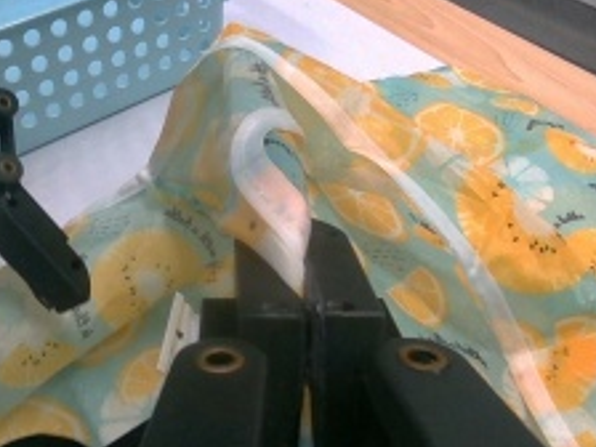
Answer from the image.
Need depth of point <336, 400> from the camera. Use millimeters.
80 millimeters

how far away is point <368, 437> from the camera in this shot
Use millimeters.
78 millimeters

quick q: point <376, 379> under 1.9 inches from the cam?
no

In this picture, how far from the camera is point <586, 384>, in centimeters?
24.2 centimeters

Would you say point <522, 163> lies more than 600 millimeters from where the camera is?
no

